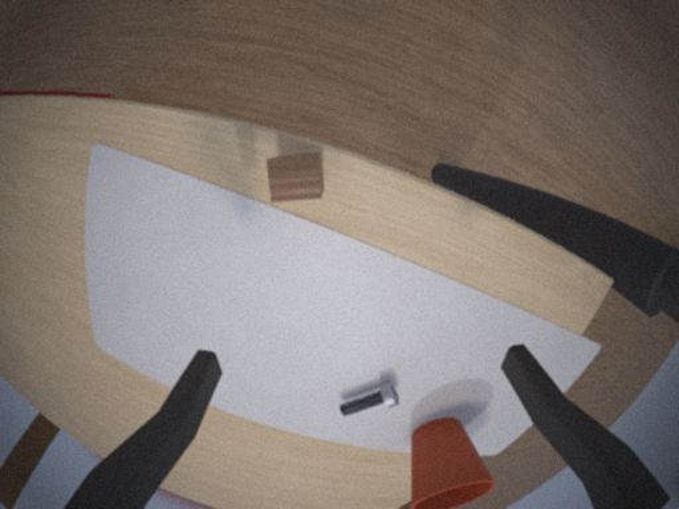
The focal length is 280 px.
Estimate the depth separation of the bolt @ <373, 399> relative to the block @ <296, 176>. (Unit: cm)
7.6

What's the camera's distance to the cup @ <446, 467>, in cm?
18.3

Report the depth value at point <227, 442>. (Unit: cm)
26.8

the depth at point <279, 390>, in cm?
22.3

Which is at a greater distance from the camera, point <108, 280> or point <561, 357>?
point <561, 357>

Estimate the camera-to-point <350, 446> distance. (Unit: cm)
26.2

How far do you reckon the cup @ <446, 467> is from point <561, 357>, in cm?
16.3

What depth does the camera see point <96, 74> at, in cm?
78.0

